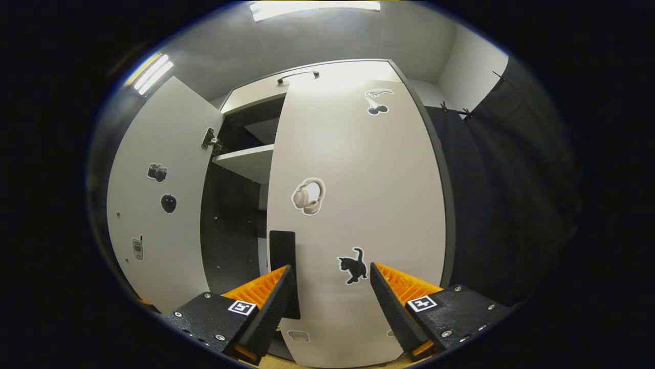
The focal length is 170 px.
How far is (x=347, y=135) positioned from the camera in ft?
0.82

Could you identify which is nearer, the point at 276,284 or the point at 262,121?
the point at 276,284

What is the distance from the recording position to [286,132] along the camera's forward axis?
0.28m

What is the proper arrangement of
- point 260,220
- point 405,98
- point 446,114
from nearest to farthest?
1. point 405,98
2. point 260,220
3. point 446,114

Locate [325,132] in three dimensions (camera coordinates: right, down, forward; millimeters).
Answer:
(-5, -106, 259)

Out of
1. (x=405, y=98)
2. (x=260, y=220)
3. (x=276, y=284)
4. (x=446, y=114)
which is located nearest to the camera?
(x=276, y=284)

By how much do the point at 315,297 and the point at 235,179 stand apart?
1.485 feet

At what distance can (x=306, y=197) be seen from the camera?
0.763 ft

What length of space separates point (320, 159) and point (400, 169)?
0.395 feet

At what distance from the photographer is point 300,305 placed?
0.620 ft

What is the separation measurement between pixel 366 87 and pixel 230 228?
0.56 m

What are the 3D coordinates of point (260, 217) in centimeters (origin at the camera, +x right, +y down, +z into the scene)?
(-25.9, 12.6, 58.1)

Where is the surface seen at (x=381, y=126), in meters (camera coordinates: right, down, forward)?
(0.087, -0.115, 0.243)

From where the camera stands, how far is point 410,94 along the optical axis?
256mm

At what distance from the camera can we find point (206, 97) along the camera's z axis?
1.52 metres

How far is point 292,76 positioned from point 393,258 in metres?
0.53

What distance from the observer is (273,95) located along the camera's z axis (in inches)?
13.51

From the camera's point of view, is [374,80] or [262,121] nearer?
[374,80]

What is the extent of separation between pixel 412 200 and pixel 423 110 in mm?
199

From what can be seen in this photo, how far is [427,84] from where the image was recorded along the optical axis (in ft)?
4.48

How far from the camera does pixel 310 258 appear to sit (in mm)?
207

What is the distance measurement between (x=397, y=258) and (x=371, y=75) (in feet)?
1.41
